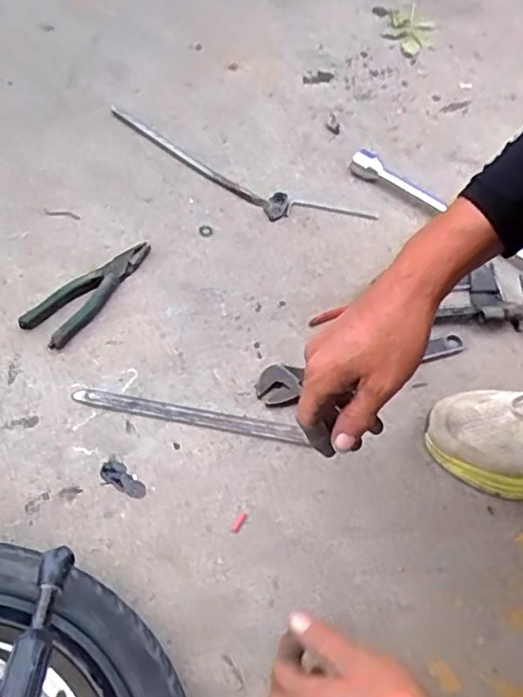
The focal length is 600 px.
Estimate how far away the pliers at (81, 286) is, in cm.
72.7
